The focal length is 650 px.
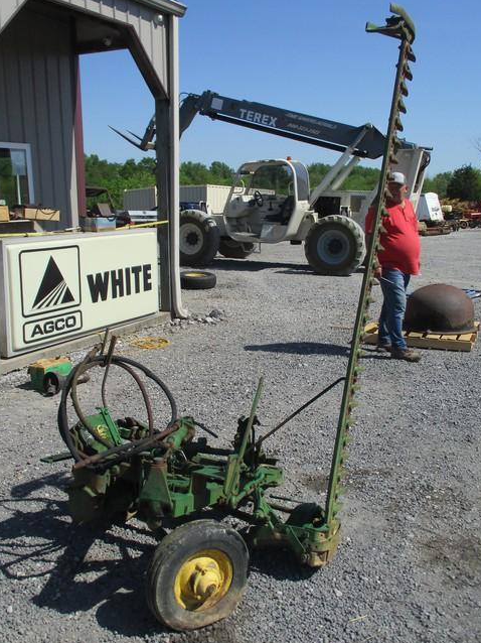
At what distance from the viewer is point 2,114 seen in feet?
29.5

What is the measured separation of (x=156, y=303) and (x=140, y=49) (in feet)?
10.6

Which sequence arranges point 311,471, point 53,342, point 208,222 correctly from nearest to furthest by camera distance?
point 311,471 → point 53,342 → point 208,222

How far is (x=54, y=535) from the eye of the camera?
3.57 meters

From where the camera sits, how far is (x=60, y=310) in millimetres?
7112

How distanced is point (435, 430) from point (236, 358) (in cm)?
263

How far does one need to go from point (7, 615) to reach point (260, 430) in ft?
8.07

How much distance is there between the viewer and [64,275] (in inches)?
280

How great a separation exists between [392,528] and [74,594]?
176 centimetres

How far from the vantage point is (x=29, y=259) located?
6613mm

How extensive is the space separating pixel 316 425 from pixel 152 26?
574 centimetres

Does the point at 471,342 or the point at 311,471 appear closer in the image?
the point at 311,471

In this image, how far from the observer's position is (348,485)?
4.20 metres

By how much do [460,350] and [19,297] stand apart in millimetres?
4899

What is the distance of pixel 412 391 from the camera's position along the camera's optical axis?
608cm

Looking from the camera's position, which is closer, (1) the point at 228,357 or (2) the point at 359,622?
(2) the point at 359,622

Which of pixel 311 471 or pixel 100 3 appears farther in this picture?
pixel 100 3

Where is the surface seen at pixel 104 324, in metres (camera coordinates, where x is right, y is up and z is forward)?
(-1.65, -0.03, 7.85)

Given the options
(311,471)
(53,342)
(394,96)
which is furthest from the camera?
(53,342)

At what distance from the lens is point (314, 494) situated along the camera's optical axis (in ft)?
13.3

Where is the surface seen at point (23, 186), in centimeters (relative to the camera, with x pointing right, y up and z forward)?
(-317, 196, 947)

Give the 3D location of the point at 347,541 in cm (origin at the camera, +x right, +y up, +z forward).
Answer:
(58, -120, 355)

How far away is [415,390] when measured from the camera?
6.11 meters
